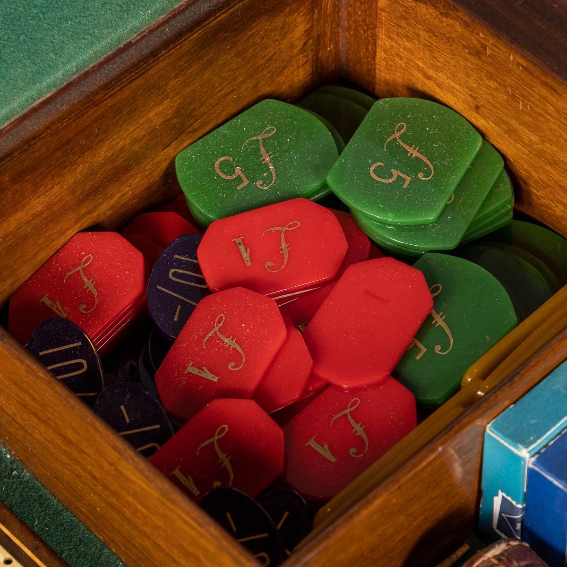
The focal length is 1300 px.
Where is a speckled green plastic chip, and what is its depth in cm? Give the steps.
Location: (255, 160)
Edge pixels: (181, 186), (330, 134)
Span in pixels = √((330 − 181)² + (186 − 134)²) = 158 px
Real span ≈ 4.3 cm
Depth = focal length × real span ÷ span in pixels = 1300 × 4.3 ÷ 158 = 35.4 cm
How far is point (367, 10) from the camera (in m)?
0.360
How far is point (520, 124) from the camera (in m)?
0.340
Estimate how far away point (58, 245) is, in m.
0.340
